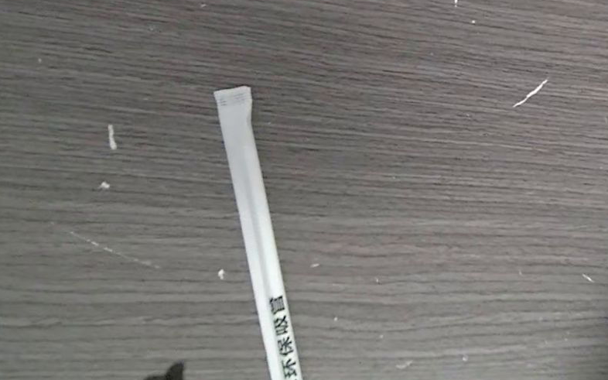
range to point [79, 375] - 0.216 m
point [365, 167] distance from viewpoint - 0.227 m
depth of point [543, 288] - 0.226 m
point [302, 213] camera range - 0.224 m
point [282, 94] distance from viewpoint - 0.229 m
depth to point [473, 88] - 0.233 m
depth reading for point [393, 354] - 0.221 m
